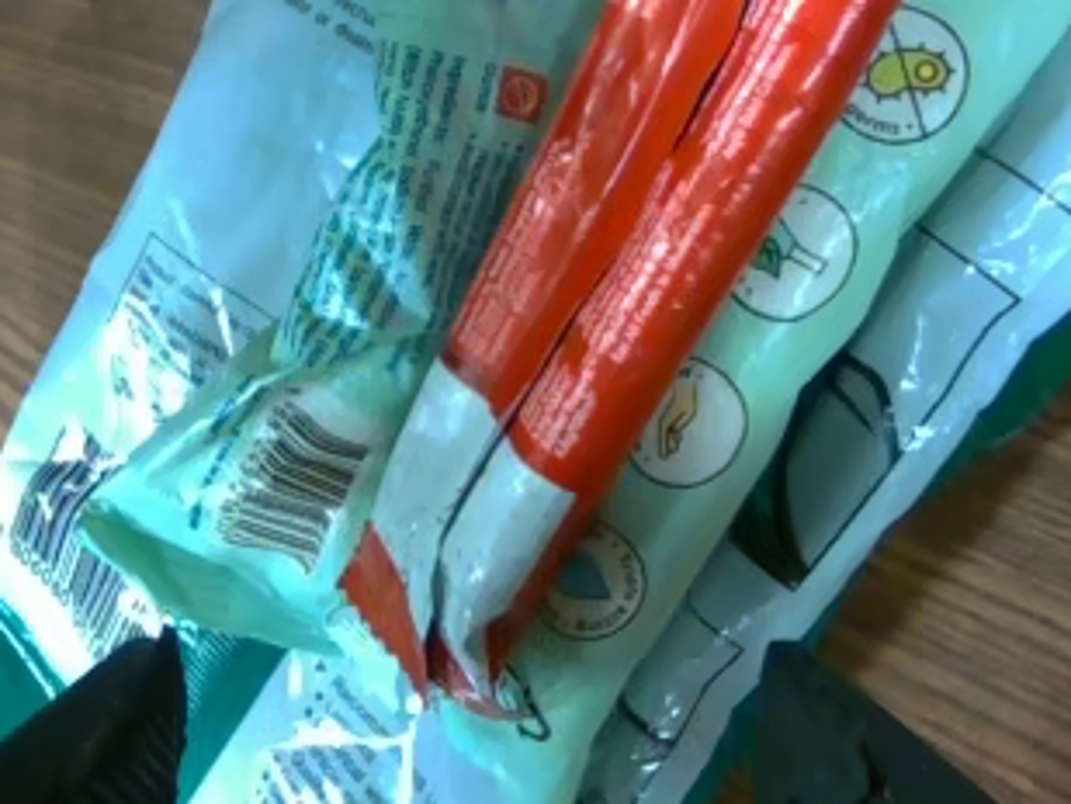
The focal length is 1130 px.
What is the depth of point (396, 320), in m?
0.12
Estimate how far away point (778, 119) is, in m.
0.10
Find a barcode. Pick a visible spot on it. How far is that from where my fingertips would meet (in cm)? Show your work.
Where the fingertips would meet: pixel (464, 695), depth ≈ 9.5 cm
Barcode: pixel (306, 462), depth ≈ 13.2 cm
Ahead = object depth - fingertip depth = 13.2 - 9.5 = 3.7 cm
Right of the fingertips ≈ -1.9 cm
Down from the fingertips ≈ -1.4 cm
Total distance = √(ahead² + right² + down²) = √(3.7² + (-1.9)² + (-1.4)²) = 4.4 cm
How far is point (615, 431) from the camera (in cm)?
10.5
